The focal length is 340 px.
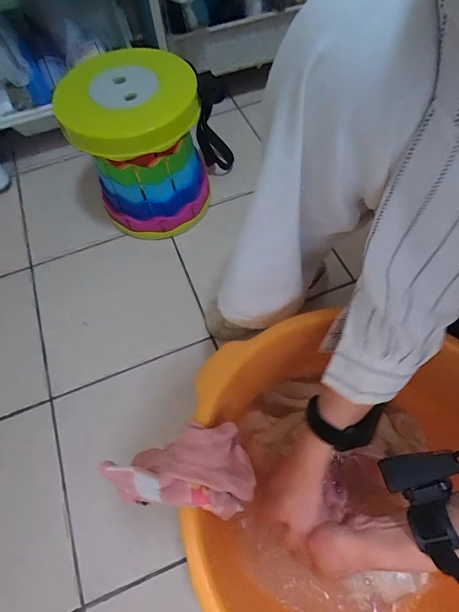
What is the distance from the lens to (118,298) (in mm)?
692

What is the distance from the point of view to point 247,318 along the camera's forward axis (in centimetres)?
40.9

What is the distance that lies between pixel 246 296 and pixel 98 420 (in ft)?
1.248

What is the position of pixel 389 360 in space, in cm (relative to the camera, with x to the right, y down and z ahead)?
(14.5, 5.0, 30.5)

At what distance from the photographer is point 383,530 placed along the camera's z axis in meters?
0.321

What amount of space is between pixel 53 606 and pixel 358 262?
747 mm

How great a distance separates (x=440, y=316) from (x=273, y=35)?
91.6 cm

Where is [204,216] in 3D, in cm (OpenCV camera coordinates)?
(-5.7, -20.2, 75.8)

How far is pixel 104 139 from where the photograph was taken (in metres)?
0.533

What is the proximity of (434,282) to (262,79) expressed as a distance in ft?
3.005

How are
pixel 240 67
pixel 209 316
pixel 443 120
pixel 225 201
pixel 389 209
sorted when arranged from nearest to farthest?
pixel 443 120
pixel 389 209
pixel 209 316
pixel 225 201
pixel 240 67

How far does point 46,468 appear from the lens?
589mm

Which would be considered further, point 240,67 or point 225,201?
point 240,67

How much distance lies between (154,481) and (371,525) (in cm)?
21.8

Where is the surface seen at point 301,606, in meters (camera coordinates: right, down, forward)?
(0.085, 0.355, 0.398)

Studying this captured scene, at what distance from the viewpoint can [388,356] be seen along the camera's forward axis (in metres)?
0.303

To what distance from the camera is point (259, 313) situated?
0.404m

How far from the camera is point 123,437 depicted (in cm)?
57.6

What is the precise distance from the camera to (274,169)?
0.260 m

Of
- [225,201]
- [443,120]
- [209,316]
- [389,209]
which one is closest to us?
[443,120]

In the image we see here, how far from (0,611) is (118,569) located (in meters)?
0.211

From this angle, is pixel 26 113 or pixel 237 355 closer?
pixel 237 355

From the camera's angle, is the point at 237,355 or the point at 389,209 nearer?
the point at 389,209
